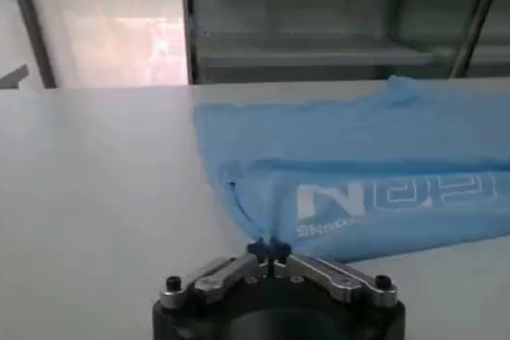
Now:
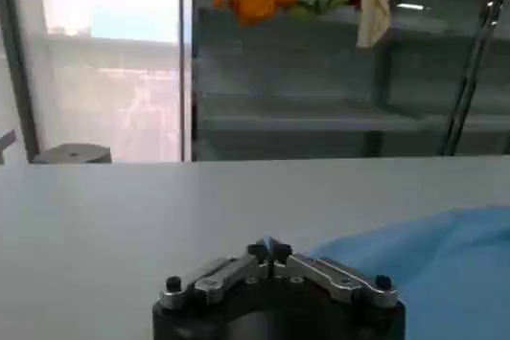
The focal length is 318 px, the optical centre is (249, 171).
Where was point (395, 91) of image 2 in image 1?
[407, 23]
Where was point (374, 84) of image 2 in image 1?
[384, 17]
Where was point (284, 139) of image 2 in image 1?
[290, 78]
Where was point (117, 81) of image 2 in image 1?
[124, 25]
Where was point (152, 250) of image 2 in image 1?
[130, 142]
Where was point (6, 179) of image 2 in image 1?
[19, 99]
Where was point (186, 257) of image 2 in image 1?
[156, 146]
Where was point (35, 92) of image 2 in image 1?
[49, 39]
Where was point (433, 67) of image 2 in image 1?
out of view
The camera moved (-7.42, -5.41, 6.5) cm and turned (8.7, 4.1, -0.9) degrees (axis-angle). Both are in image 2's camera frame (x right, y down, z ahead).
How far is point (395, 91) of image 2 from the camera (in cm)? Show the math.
Match in image 1: (407, 23)
Lens distortion: small
Without the rotation = (407, 23) rotated by (-8.7, -4.1, 0.9) degrees = (374, 84)
Parallax in x = 374 - 395 = -21 px
Pixels from centre = 374 - 249 = 125 px
Depth = (focal length * move right - pixels from centre * move ahead) / parallax = (318 * (-7.42) - 125 * 6.5) / (-21) = (-2359.56 - 812.5) / (-21) = -3172.06 / (-21) = 151.1 cm
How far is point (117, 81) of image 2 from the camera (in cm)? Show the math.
Match in image 1: (124, 25)
Lens distortion: small
Without the rotation = (124, 25) rotated by (-8.7, -4.1, 0.9) degrees = (107, 75)
Parallax in x = 107 - 117 = -10 px
Pixels from centre = 107 - 249 = -142 px
Depth = (focal length * move right - pixels from centre * move ahead) / parallax = (318 * (-7.42) - (-142) * 6.5) / (-10) = (-2359.56 - (-923)) / (-10) = -1436.56 / (-10) = 143.7 cm
